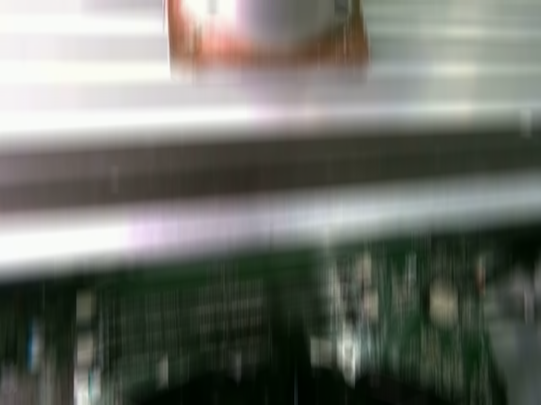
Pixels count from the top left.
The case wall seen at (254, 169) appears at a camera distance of 5 cm.
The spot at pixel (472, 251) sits 24 cm from the camera.
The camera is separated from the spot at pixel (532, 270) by 24 cm.
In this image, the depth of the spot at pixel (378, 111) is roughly 26 cm.
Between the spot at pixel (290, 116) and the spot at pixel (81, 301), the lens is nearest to the spot at pixel (81, 301).
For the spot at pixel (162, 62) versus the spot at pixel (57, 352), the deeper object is the spot at pixel (162, 62).
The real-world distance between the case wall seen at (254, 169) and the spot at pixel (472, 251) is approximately 25 cm.
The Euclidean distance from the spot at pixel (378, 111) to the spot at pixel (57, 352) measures 26 cm.
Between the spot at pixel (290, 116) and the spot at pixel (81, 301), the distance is 18 cm.
